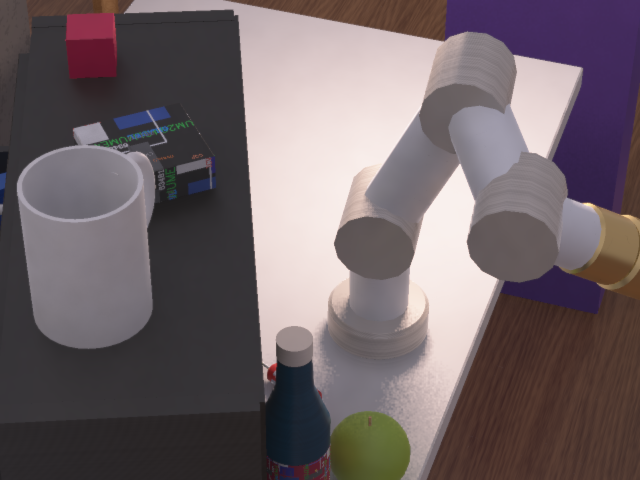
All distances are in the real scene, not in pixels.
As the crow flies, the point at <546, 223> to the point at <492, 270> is 0.07 m.
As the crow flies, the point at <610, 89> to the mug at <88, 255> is 1.56 m.
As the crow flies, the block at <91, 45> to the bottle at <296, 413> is 0.34 m.
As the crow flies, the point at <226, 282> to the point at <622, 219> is 0.48 m.
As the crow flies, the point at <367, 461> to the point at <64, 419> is 0.51 m.
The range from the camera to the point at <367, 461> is 1.54 m.
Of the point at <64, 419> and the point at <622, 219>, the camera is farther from the point at <622, 219>.
